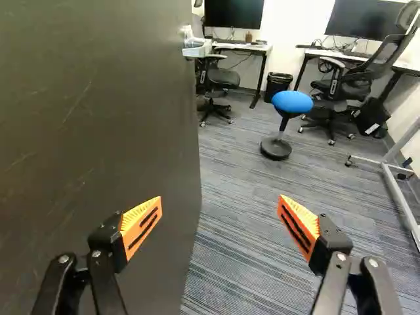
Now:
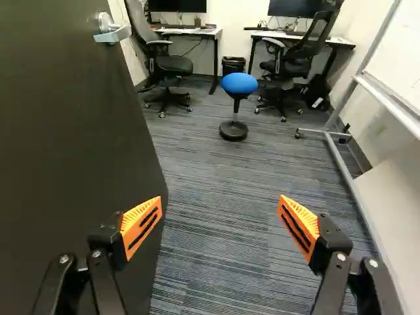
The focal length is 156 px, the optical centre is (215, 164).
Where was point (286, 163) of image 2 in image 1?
[334, 194]
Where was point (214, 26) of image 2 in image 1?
[265, 42]
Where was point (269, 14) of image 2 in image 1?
[326, 33]
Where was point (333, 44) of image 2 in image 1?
[397, 68]
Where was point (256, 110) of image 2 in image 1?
[300, 129]
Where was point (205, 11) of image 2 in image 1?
[258, 28]
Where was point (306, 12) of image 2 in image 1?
[368, 33]
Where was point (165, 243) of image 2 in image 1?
[198, 262]
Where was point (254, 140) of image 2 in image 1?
[297, 162]
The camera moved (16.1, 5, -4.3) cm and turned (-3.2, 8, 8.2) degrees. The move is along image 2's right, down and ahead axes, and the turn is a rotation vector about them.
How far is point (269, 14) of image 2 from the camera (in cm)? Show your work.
Match in image 1: (326, 33)
Lens distortion: too large to triangulate
Estimated depth ≈ 194.7 cm
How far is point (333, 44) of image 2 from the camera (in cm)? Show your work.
Match in image 1: (397, 68)
Lens distortion: too large to triangulate
Estimated depth ≈ 177.3 cm
